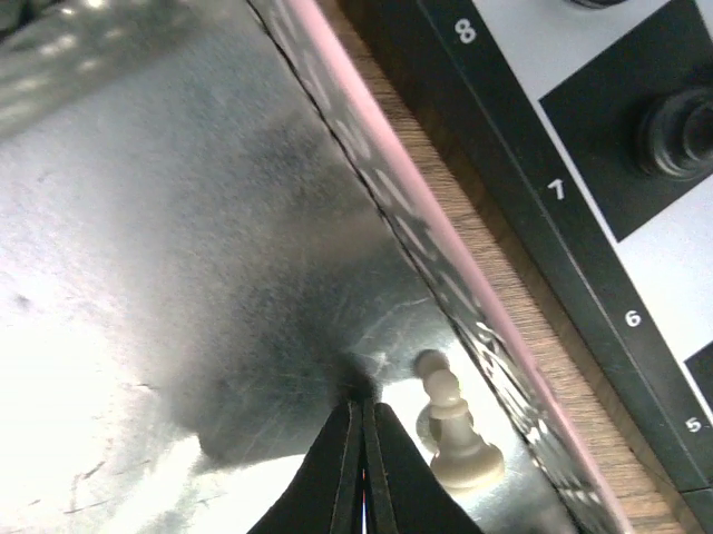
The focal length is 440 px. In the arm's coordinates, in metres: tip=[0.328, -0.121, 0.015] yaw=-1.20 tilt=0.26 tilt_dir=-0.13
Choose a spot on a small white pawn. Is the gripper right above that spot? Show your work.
Small white pawn: pixel (466, 464)
Going straight down, the gripper lands at: (363, 429)
Gap right in the picture ~ 0.021 m
Gap up in the picture ~ -0.007 m
Picture right, in the arm's axes = (cos(yaw), sin(yaw)) = (cos(-1.20), sin(-1.20)) = (0.362, -0.932)
Picture up, in the arm's axes = (-sin(yaw), cos(yaw)) = (0.932, 0.362)
Move = gap right * picture right + gap up * picture up = 0.021 * (0.362, -0.932) + (-0.007) * (0.932, 0.362) = (0.001, -0.022) m
Goal = tip + move = (0.328, -0.121) + (0.001, -0.022) = (0.329, -0.143) m
Length of the move = sqrt(0.001**2 + (-0.022)**2) = 0.022 m
Lined up (within 0.02 m)? 0.022 >= 0.02, so no
